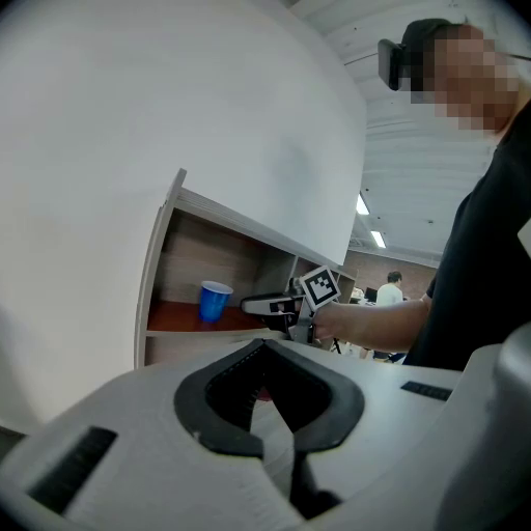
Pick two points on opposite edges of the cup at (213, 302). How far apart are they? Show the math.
Actual size ≈ 5.7 cm
Edge pixels: (200, 300), (226, 304)
Size in the image = √((226 - 200)² + (304 - 300)²) = 26 px
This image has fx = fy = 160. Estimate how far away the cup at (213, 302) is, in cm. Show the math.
Depth = focal length · actual size / size in the image = 160 · 5.7 / 26 = 35.1 cm
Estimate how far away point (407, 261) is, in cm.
391.4
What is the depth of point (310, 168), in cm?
56.0
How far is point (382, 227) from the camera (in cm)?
338.0
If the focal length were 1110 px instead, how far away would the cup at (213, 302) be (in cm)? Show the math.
Depth = focal length · actual size / size in the image = 1110 · 5.7 / 26 = 243.3 cm
